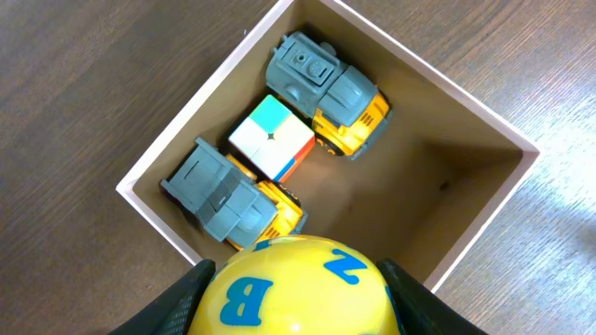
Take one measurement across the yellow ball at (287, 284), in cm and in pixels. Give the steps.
Real size: about 4.5 cm
Edge pixels: (208, 285), (385, 284)
Size in pixels = sqrt((385 - 208)^2 + (285 - 284)^2) = 177 px
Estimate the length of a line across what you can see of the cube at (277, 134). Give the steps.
Real size: about 4.9 cm
Edge pixels: (253, 162), (295, 116)
Size in pixels = sqrt((295 - 253)^2 + (162 - 116)^2) = 62 px
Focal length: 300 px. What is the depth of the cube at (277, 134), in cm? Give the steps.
Distance = focal length * real size / size in pixels = 300 * 4.9 / 62 = 23.7 cm
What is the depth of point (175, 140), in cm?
20.4
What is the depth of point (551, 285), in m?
0.259
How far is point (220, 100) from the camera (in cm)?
21.6
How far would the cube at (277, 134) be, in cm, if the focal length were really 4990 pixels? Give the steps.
Distance = focal length * real size / size in pixels = 4990 * 4.9 / 62 = 394.4 cm
